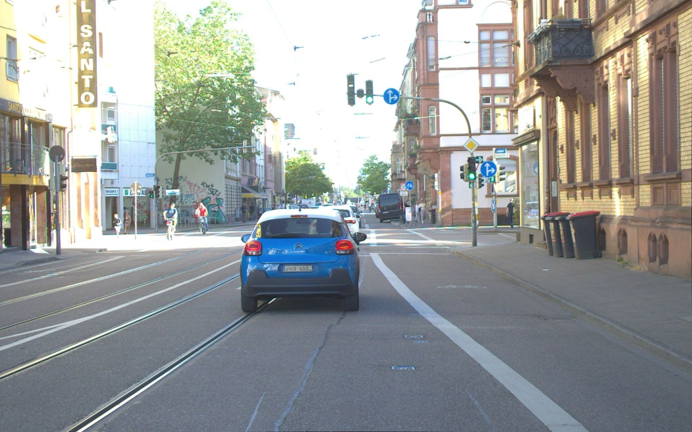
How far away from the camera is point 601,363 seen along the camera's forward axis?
12123 mm

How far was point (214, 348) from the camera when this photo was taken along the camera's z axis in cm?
1359

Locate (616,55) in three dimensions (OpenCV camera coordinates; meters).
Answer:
(6.01, -3.40, 27.19)

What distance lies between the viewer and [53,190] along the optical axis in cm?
4891

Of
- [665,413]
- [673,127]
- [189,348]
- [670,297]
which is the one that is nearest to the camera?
[665,413]

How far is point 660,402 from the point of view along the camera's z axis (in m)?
9.73

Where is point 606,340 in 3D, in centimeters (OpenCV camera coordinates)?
(301, 148, 1417)

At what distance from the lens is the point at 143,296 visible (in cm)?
2166

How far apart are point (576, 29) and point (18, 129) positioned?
22.8 m

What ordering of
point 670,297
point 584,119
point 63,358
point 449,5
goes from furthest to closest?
point 449,5, point 584,119, point 670,297, point 63,358

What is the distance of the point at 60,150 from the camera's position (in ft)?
161

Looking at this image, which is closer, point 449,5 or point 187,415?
point 187,415

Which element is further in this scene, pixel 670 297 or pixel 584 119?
pixel 584 119

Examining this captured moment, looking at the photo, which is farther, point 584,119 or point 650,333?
point 584,119

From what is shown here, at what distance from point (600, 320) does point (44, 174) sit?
105ft

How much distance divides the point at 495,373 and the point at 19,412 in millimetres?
4290

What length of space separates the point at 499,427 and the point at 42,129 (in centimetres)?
4111

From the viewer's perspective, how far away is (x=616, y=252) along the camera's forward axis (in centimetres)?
2793

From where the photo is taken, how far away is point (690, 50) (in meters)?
20.7

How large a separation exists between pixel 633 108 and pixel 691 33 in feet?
18.6

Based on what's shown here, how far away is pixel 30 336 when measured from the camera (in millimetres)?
15263

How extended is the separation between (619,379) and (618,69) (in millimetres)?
17505

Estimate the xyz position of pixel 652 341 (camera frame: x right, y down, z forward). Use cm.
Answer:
(331, 139, 1322)
